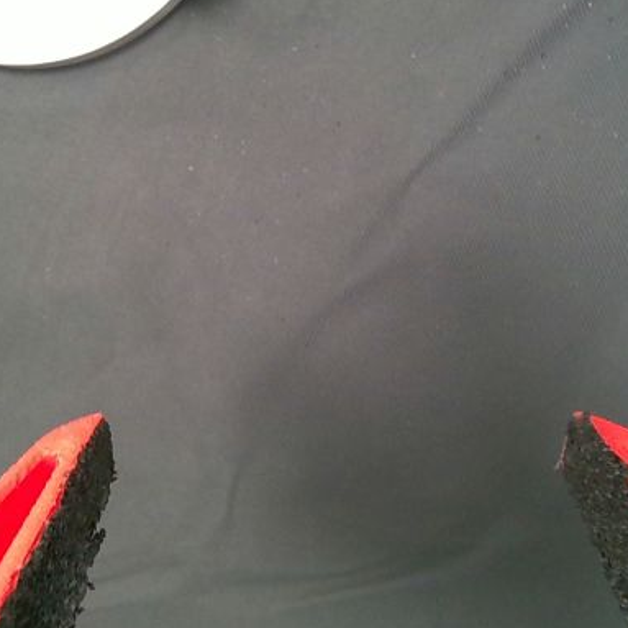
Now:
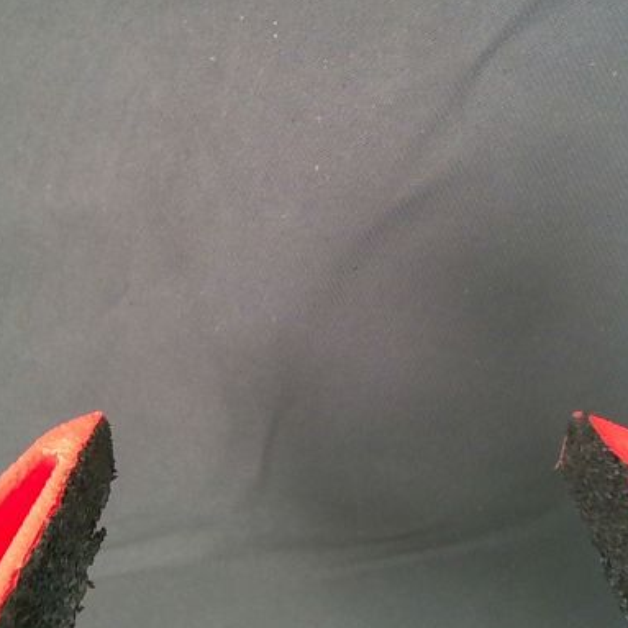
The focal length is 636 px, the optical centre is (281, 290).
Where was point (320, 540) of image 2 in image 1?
[277, 576]
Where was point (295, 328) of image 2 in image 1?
[257, 393]
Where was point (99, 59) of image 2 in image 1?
[95, 166]
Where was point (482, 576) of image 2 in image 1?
[416, 607]
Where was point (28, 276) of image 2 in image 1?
[27, 344]
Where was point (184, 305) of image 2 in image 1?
[162, 372]
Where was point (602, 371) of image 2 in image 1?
[512, 432]
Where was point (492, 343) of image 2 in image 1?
[422, 408]
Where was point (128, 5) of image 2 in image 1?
[121, 123]
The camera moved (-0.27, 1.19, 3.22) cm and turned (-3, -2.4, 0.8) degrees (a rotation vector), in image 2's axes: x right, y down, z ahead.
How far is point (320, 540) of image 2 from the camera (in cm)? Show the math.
In image 1: (277, 576)
Lens distortion: small
Corrected for the turn = (277, 576) rotated by (3, 2.4, -0.8) degrees = (307, 537)
Parallax in x = 307 - 320 = -13 px
Pixels from centre = 307 - 281 = 26 px
Depth = (focal length * move right - pixels from centre * move ahead) / parallax = (636 * (-0.27) - 26 * 3.22) / (-13) = (-171.72 - 83.72) / (-13) = -255.44 / (-13) = 19.6 cm
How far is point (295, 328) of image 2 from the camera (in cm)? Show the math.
In image 1: (257, 393)
Lens distortion: small
Corrected for the turn = (257, 393) rotated by (3, 2.4, -0.8) degrees = (285, 359)
Parallax in y = 359 - 328 = 31 px
Pixels from centre = 359 - 290 = 69 px
Depth = (focal length * move down - pixels from centre * move ahead) / parallax = (636 * 1.19 - 69 * 3.22) / 31 = (756.84 - 222.18) / 31 = 534.66 / 31 = 17.2 cm
